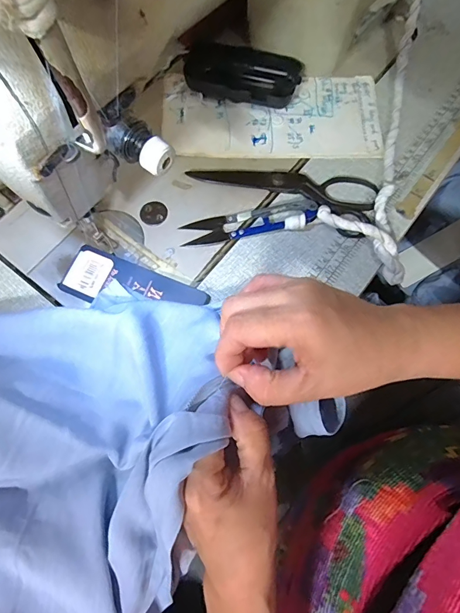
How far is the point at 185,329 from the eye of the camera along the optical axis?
288 millimetres

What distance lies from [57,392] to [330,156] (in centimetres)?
31.6

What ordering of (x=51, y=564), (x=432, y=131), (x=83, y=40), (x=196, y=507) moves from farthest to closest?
(x=432, y=131), (x=51, y=564), (x=196, y=507), (x=83, y=40)

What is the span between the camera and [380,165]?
369mm

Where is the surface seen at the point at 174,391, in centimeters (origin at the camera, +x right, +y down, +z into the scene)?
(-3.8, 5.9, 26.8)

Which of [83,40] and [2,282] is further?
[2,282]

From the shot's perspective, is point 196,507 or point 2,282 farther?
point 2,282

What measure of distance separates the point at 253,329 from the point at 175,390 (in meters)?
0.09

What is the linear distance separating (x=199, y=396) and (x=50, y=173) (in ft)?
0.48

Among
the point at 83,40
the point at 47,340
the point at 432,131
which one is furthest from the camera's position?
the point at 432,131

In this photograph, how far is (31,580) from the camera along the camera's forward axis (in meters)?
0.25

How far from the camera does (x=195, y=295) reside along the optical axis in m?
0.32

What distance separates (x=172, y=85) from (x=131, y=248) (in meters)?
0.19

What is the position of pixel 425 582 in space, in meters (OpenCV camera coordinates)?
(0.113, 0.160, 0.224)

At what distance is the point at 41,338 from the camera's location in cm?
28.9

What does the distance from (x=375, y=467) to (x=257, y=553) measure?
14.5 centimetres

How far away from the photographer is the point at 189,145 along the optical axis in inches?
14.54

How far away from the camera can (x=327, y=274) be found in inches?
13.12

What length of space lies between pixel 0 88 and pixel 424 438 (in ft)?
1.23

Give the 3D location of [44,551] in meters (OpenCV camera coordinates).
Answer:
(-0.118, 0.156, 0.246)

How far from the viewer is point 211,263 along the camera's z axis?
1.105 ft

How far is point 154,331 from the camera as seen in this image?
0.28 meters

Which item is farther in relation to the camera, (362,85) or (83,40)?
(362,85)
